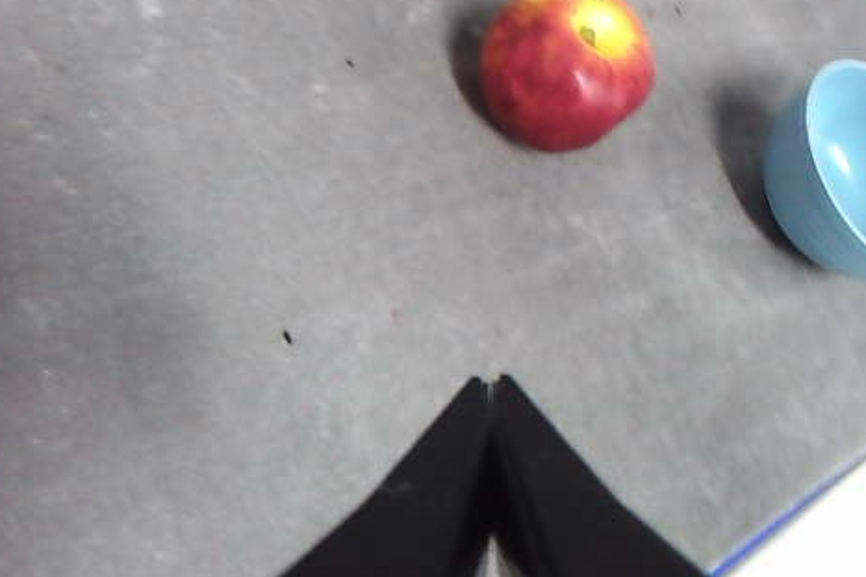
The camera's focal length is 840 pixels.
Input: Before grasping, the arm should get the apple near 566,62 into the image centre. Should the camera yaw left or right?
Output: right
Input: Is it false that the apple near 566,62 sits left of the photo's centre?
Output: yes
